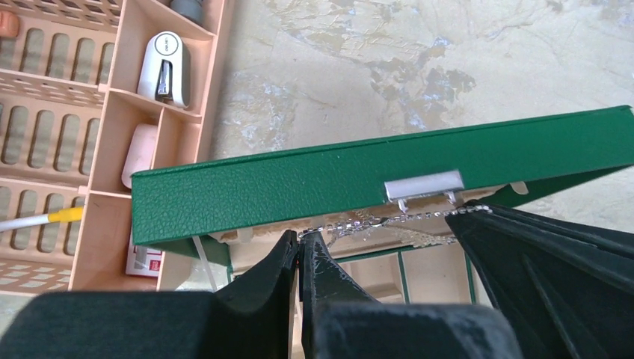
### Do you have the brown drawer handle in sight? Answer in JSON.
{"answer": false}

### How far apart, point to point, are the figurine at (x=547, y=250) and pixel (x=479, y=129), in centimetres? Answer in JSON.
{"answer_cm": null}

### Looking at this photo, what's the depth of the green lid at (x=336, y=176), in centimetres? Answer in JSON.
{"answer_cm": 12.9}

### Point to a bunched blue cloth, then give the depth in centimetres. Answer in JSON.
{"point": null, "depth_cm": null}

